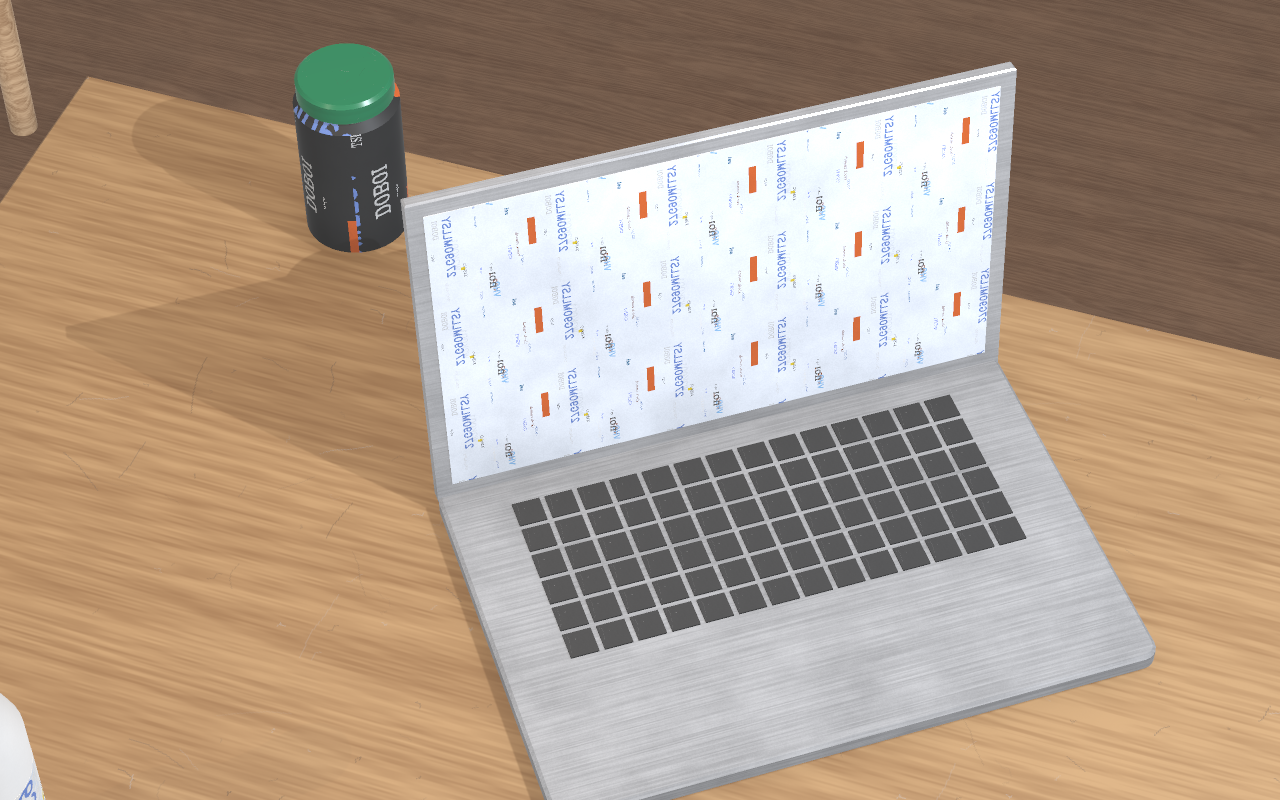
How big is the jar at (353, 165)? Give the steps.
True size ≈ 12.9 cm
Opposite edges: (340, 44), (363, 251)
Size in the image = sqrt((363 - 340)^2 + (251 - 44)^2) = 208 px
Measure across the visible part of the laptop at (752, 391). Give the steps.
True size ≈ 33.1 cm
Opposite edges: (690, 134), (839, 752)
Size in the image = sqrt((839 - 690)^2 + (752 - 134)^2) = 636 px
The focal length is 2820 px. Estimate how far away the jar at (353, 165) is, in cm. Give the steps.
Depth = focal length * true size / size in the image = 2820 * 12.9 / 208 = 174.9 cm
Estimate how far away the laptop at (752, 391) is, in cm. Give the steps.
Depth = focal length * true size / size in the image = 2820 * 33.1 / 636 = 146.8 cm
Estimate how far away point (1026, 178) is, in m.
2.870
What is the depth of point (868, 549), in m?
1.550
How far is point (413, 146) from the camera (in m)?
2.899
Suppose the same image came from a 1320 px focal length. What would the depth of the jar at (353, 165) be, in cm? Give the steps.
Depth = focal length * true size / size in the image = 1320 * 12.9 / 208 = 81.9 cm
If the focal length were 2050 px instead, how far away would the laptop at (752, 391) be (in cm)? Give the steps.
Depth = focal length * true size / size in the image = 2050 * 33.1 / 636 = 106.7 cm
